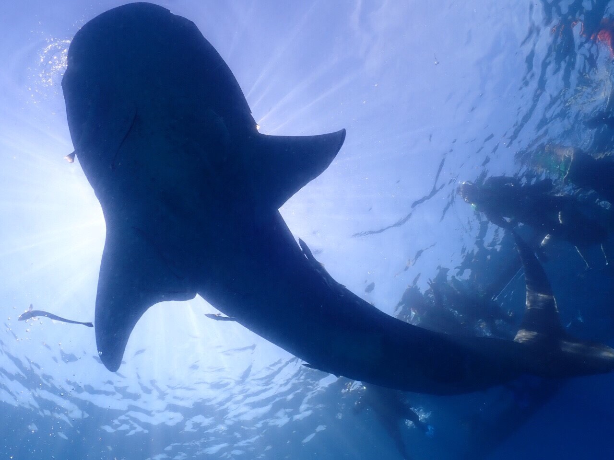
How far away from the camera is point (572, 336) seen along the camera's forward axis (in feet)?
20.4

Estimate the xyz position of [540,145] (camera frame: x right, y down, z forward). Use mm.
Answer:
(9919, -3599, 13211)

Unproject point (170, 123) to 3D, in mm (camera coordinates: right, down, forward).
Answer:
(-1248, -968, 2832)

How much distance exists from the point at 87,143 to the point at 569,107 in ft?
52.8

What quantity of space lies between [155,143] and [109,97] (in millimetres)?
498

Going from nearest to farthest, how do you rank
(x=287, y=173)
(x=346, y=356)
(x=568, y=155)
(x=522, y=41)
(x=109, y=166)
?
1. (x=109, y=166)
2. (x=287, y=173)
3. (x=346, y=356)
4. (x=522, y=41)
5. (x=568, y=155)

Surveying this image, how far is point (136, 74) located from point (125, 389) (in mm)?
19957

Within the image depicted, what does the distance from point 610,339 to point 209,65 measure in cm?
2825

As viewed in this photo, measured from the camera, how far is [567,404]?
18828mm

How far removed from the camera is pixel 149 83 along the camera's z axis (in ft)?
8.77

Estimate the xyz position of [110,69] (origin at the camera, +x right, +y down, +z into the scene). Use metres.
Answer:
(-1.64, -1.34, 2.59)

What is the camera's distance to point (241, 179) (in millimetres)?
3451

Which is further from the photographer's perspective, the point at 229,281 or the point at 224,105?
the point at 229,281

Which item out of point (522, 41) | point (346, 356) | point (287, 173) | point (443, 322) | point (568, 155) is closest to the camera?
point (287, 173)

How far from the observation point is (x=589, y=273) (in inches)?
655

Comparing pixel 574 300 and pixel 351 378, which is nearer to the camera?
pixel 351 378

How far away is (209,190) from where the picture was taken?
10.9 feet

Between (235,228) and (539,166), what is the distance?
49.1 feet

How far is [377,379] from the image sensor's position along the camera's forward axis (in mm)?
4516

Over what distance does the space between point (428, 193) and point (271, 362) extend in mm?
12108

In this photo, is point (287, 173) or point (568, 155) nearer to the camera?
point (287, 173)

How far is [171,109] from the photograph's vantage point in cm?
280

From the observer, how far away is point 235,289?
3891mm
